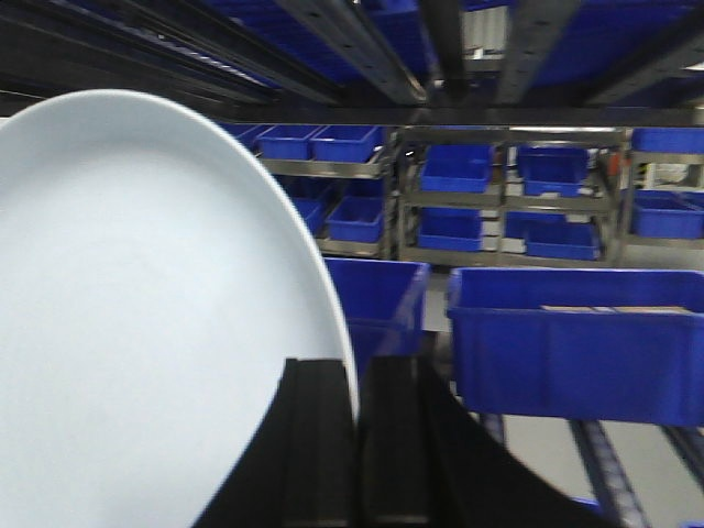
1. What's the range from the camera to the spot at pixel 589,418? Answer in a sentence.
It's roughly 31.7 inches from the lens.
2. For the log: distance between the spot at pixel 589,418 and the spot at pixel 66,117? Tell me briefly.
About 32.2 inches, straight-line.
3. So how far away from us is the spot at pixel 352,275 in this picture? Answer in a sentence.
It's about 44.4 inches away.
